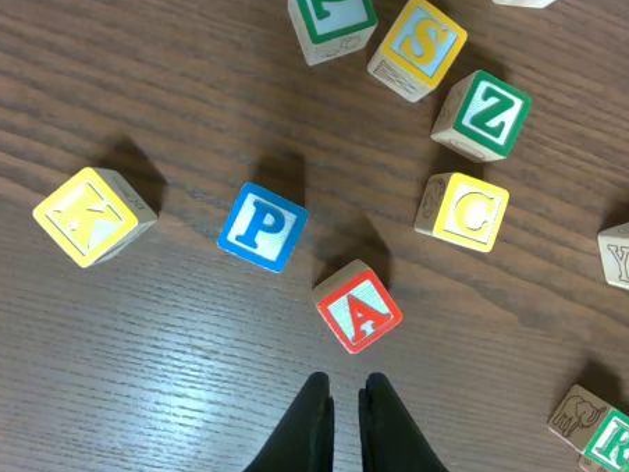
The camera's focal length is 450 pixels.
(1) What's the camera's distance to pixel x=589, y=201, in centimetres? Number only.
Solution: 23.6
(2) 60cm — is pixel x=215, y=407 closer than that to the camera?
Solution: Yes.
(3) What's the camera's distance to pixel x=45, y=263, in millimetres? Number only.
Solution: 217
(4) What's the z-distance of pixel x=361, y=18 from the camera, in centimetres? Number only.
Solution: 18.9
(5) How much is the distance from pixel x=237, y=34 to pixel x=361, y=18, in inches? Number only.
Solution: 2.4
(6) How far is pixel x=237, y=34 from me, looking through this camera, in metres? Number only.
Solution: 0.215
